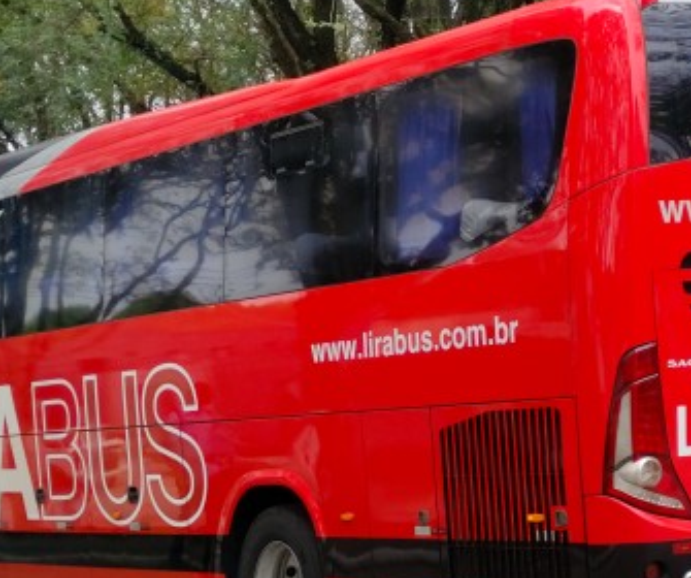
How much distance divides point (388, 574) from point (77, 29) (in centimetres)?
1131

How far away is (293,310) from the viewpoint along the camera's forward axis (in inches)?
418

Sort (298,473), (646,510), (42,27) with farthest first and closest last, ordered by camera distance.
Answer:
(42,27), (298,473), (646,510)

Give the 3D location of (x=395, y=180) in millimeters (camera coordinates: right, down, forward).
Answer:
(287, -628, 9925)

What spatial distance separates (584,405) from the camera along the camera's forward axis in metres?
8.62

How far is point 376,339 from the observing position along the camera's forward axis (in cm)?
995

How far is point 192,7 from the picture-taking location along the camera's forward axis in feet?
67.5

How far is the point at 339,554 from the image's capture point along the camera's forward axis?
400 inches

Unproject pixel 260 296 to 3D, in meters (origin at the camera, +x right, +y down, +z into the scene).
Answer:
(-0.54, 0.05, 10.93)

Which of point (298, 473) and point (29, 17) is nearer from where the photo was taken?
point (298, 473)

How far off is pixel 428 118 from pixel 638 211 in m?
1.67

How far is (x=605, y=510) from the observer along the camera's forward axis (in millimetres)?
8544

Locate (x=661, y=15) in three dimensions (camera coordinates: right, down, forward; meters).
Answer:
(1.64, -1.42, 8.90)

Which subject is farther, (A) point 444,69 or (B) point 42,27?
(B) point 42,27

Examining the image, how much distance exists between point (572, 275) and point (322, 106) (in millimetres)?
2509

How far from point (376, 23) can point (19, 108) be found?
6.89 m

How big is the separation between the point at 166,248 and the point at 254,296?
46.9 inches

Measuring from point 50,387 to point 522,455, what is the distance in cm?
523

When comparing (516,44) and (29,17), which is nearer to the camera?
(516,44)

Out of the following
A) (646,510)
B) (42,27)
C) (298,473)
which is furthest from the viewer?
(42,27)

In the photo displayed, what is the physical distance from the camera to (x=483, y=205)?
365 inches

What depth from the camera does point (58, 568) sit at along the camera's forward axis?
1321cm

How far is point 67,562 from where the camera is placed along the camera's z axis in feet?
42.9
